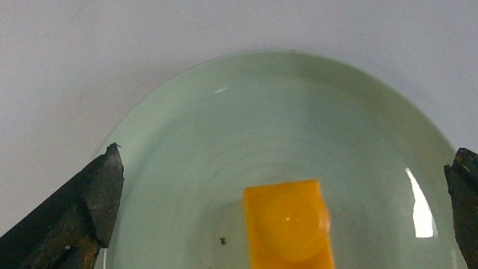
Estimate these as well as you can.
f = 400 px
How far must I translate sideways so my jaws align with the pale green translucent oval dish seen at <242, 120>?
0.4 in to the left

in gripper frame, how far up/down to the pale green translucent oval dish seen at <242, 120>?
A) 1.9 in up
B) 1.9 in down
B) 1.9 in down

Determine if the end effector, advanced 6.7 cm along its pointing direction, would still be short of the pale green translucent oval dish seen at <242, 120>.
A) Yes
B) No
A) Yes

